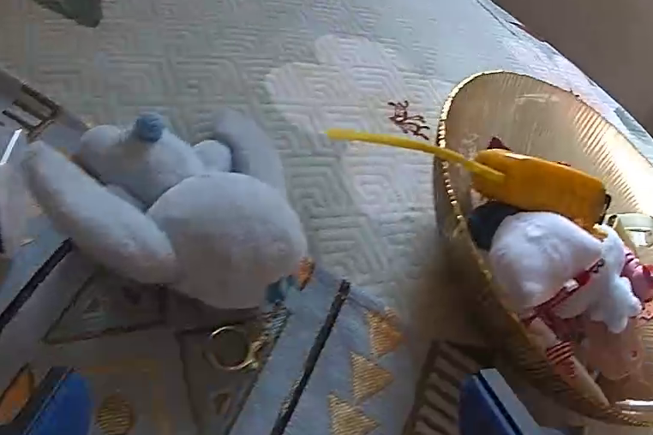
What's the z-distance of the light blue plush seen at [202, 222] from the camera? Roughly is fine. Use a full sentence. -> The z-distance from the camera to the light blue plush seen at [202, 222] is 21 centimetres.
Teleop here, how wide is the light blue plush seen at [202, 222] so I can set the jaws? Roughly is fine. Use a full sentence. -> Edge to edge, the light blue plush seen at [202, 222] spans 9 centimetres.
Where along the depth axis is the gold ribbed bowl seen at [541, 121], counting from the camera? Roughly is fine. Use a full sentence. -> In this image, the depth of the gold ribbed bowl seen at [541, 121] is roughly 35 centimetres.
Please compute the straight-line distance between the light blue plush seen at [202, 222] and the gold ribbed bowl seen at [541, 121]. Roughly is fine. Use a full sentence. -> Going straight from the light blue plush seen at [202, 222] to the gold ribbed bowl seen at [541, 121] covers 28 centimetres.
